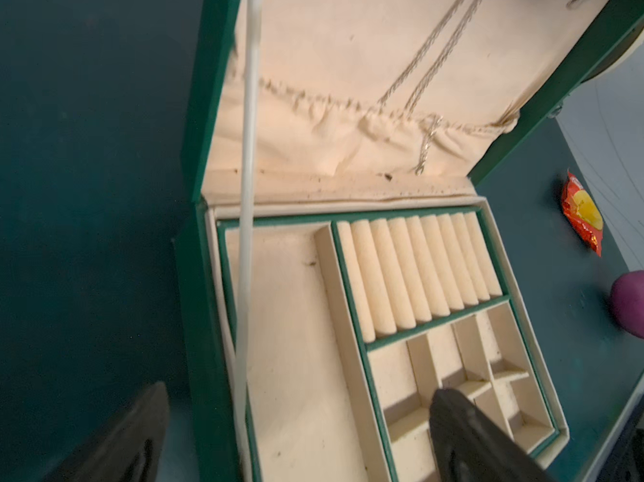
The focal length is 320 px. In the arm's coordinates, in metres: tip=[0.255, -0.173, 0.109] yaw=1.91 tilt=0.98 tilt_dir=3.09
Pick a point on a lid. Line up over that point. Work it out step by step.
Lid: at (416, 39)
Where the gripper would land: (251, 397)
Error right in the image ≈ 0.049 m
Error up in the image ≈ 0.145 m
Image right, in the arm's axes = (cos(yaw), sin(yaw)) = (cos(1.91), sin(1.91)) = (-0.333, 0.943)
Image up, in the arm's axes = (-sin(yaw), cos(yaw)) = (-0.943, -0.333)
Move = error right * image right + error up * image up = 0.049 * (-0.333, 0.943) + 0.145 * (-0.943, -0.333) = (-0.153, -0.002) m
Goal = tip + move = (0.255, -0.173) + (-0.153, -0.002) = (0.102, -0.175) m
Distance to move = sqrt((-0.153)^2 + (-0.002)^2) = 0.153 m
Lined up before moving (within 0.02 m)? 0.153 >= 0.02, so no
